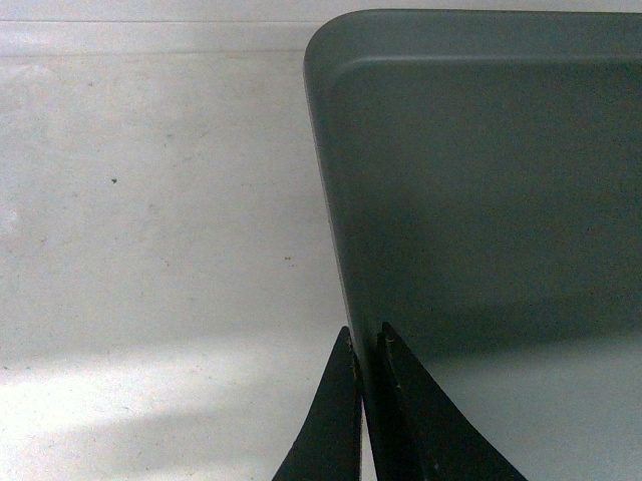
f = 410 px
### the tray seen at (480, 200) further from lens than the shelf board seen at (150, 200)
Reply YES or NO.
NO

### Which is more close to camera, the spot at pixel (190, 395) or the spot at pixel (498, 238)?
The spot at pixel (498, 238) is closer to the camera.

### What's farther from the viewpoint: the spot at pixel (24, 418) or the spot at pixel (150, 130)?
the spot at pixel (150, 130)

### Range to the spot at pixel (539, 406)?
It's 10.2 cm away.

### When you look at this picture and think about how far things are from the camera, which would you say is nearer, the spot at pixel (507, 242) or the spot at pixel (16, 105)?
The spot at pixel (507, 242), I think.

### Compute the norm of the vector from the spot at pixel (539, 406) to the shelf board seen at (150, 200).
It's about 19.3 cm.

